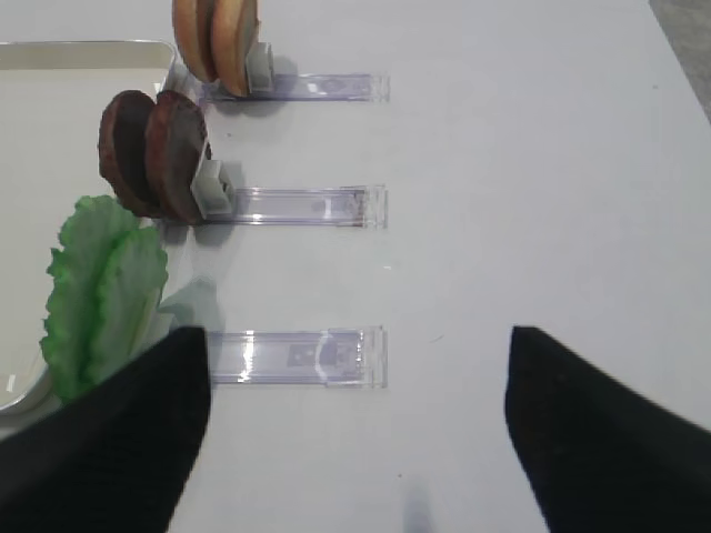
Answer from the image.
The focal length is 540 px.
Q: the depth at the spot at pixel 69,356? (Unit: cm) Tell me briefly.
A: It's about 23.9 cm away.
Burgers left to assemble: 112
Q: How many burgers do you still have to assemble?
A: 112 burgers
Q: For this image, determine the depth of the spot at pixel 110,470. (Unit: cm) Tell me briefly.
A: Roughly 7.5 cm from the viewpoint.
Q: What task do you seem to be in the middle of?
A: I seem to be handling pretend burger ingredients, perhaps to assemble a burger.
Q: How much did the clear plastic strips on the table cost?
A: I can't tell their price from a photo.
Q: What's the 3D distance the lettuce near 101,291 to the spot at pixel 69,356? (Unit: cm) Tell me briefly.
A: That's roughly 3.3 cm.
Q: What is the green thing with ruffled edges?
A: Toy lettuce leaves
Q: What's the depth of the lettuce near 101,291 in this frame? (Unit: cm) Tell me briefly.
A: 25.6 cm from the camera.
